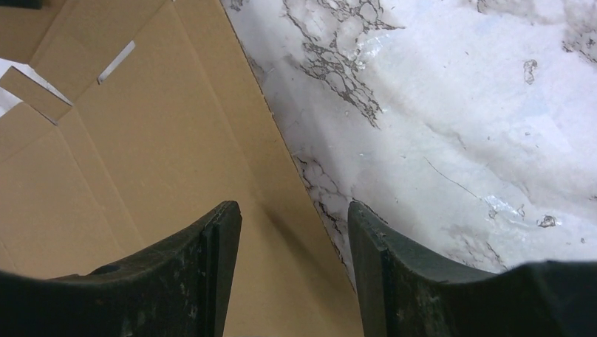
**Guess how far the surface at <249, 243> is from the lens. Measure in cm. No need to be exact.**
19 centimeters

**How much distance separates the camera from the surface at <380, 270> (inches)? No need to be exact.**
3 inches

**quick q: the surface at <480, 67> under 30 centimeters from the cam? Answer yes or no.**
yes

